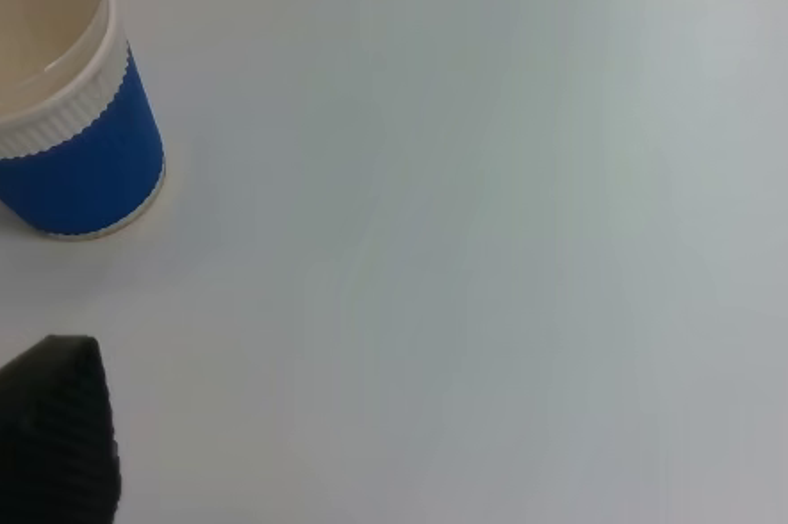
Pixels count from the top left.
blue cup pixel ... (47, 111)
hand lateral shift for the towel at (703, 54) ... Not visible.
